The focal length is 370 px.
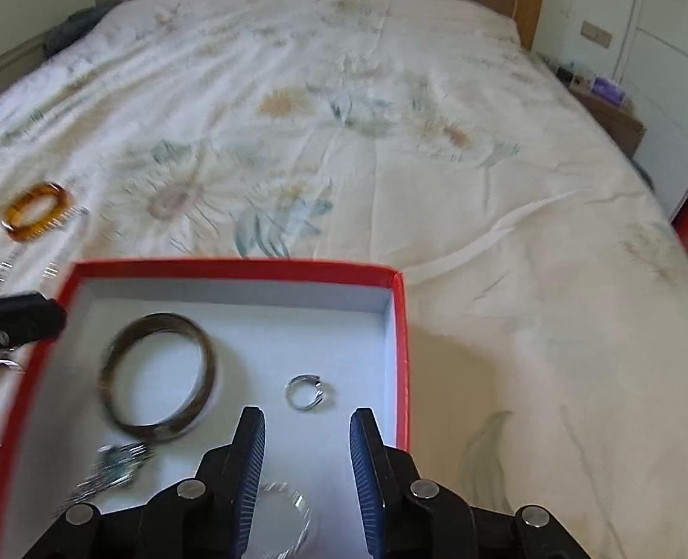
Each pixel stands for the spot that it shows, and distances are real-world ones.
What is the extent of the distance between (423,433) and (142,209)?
269 millimetres

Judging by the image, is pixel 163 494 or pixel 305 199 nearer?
pixel 163 494

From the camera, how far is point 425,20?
906mm

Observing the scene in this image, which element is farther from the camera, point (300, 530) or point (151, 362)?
point (151, 362)

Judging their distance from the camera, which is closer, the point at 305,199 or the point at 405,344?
the point at 405,344

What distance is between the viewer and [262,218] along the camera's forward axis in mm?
268

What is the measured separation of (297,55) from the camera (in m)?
0.56

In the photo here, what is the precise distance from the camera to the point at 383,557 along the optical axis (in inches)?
2.36

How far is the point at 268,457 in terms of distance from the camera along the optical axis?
16.5 cm

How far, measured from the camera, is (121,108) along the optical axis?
41.0 centimetres

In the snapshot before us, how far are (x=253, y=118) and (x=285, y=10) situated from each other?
74.2cm

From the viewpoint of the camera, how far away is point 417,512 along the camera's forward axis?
67 millimetres

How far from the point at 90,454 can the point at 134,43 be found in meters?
1.05

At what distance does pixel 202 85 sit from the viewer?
0.46m

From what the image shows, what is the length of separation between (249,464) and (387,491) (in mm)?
35

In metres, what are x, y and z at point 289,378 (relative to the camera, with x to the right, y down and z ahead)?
(-0.028, 0.053, 0.192)

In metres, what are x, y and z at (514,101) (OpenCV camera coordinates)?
(0.290, -0.306, 0.530)

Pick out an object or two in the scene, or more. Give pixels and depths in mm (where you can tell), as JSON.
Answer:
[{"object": "thin silver hoop", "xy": [291, 521]}, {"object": "red box", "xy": [393, 334], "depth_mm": 183}, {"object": "dark brown bangle", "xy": [158, 371]}, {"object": "silver ring", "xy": [306, 393]}, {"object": "amber bangle", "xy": [35, 212]}]
